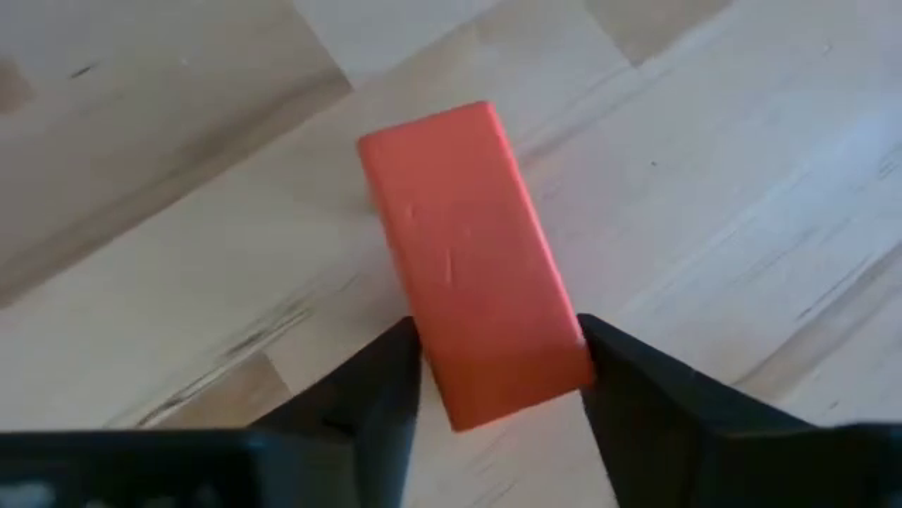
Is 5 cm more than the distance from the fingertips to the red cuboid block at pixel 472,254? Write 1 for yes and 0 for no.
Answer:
1
